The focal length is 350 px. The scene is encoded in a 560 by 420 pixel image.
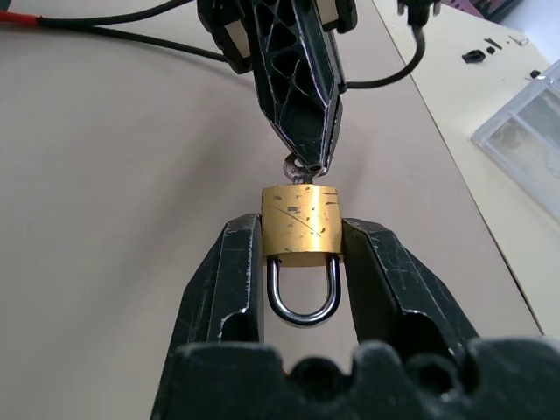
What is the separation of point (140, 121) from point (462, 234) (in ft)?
0.846

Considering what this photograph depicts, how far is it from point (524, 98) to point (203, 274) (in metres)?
0.370

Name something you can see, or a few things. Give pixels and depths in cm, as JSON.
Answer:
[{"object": "brass padlock", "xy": [299, 221], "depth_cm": 9.6}, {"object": "key", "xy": [295, 167], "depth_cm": 12.0}]

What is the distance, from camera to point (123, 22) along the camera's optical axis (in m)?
0.267

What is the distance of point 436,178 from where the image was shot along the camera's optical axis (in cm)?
31.0

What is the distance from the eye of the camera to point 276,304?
8.5 cm

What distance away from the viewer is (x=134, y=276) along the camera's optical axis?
0.175 metres

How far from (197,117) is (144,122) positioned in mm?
37

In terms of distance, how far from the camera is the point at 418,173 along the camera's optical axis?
0.303m

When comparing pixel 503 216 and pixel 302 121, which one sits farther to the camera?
pixel 503 216

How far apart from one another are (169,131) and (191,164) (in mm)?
31

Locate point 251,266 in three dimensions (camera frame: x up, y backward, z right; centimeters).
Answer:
(-1.2, -7.0, -0.5)

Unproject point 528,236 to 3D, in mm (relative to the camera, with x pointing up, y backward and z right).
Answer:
(-26, -309, 225)

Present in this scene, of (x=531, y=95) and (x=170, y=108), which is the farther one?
(x=531, y=95)

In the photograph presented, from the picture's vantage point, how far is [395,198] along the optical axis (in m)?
0.273

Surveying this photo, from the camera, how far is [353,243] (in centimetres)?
8.8

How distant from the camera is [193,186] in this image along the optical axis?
0.216 metres

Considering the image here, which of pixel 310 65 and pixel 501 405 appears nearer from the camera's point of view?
pixel 501 405
